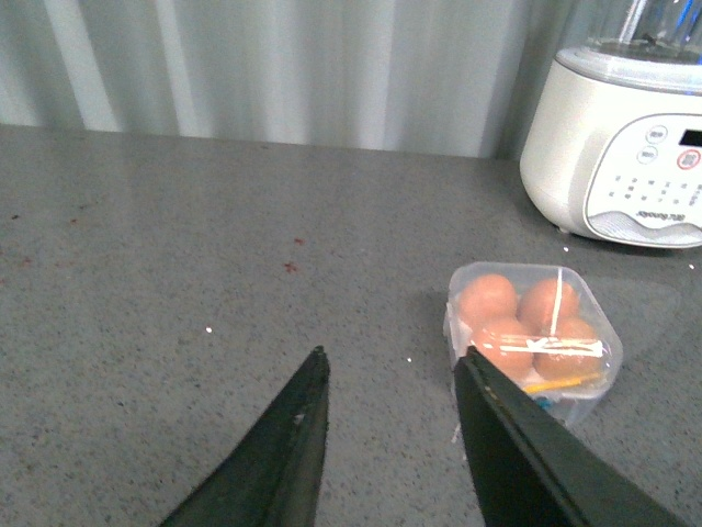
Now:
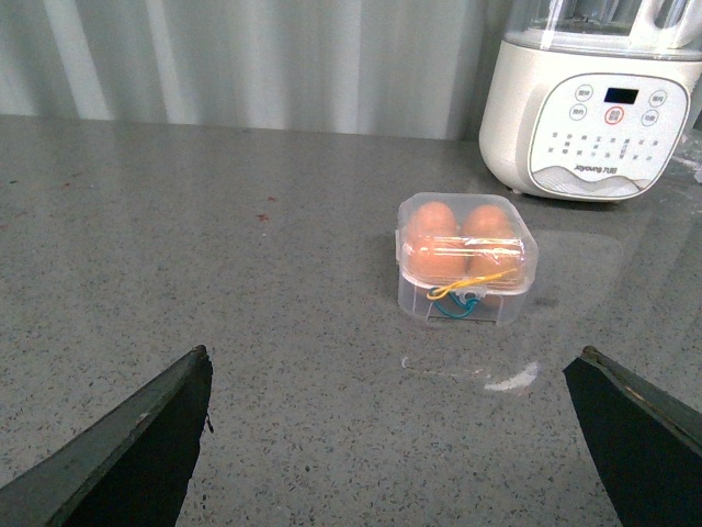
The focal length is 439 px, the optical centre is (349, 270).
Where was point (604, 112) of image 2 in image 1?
[678, 156]
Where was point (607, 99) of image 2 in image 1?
[682, 142]
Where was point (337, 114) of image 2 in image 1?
[361, 128]
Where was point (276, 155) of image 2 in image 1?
[299, 178]
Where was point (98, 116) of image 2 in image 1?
[104, 127]
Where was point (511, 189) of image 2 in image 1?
[558, 227]
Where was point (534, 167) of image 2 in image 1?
[591, 211]
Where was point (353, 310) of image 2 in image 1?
[402, 403]
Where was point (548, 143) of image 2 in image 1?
[610, 186]
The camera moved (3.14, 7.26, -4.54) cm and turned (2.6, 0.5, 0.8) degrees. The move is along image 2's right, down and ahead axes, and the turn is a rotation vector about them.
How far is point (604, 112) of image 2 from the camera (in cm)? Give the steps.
In image 1: (678, 156)
Lens distortion: small
Without the rotation = (678, 156) rotated by (-2.6, -0.5, -0.8) degrees = (667, 173)
Disparity in x = 667 − 604 = 63 px
Pixels from centre = 667 − 349 = 318 px
Depth = (focal length × move right − pixels from centre × move ahead) ÷ disparity = (439 × 3.14 − 318 × (-4.54)) ÷ 63 = (1378.46 − (-1443.72)) ÷ 63 = 2822.18 ÷ 63 = 44.8 cm
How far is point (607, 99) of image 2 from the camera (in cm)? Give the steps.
In image 1: (682, 142)
Lens distortion: small
Without the rotation = (682, 142) rotated by (-2.6, -0.5, -0.8) degrees = (670, 160)
Disparity in x = 670 − 607 = 63 px
Pixels from centre = 670 − 349 = 321 px
Depth = (focal length × move right − pixels from centre × move ahead) ÷ disparity = (439 × 3.14 − 321 × (-4.54)) ÷ 63 = (1378.46 − (-1457.34)) ÷ 63 = 2835.8 ÷ 63 = 45.0 cm
